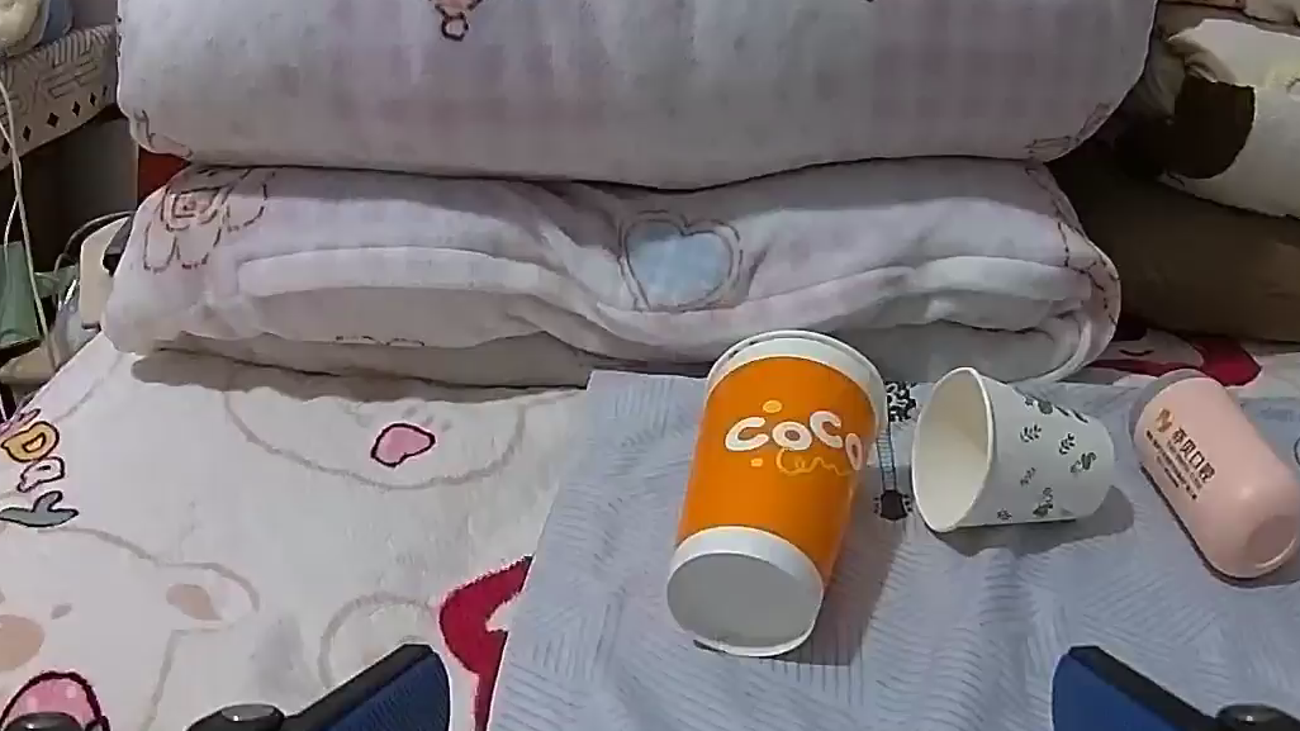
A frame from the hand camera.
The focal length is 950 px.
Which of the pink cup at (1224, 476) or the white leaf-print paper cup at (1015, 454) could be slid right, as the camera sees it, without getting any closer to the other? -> the pink cup
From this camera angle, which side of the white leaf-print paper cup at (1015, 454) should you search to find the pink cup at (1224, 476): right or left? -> right
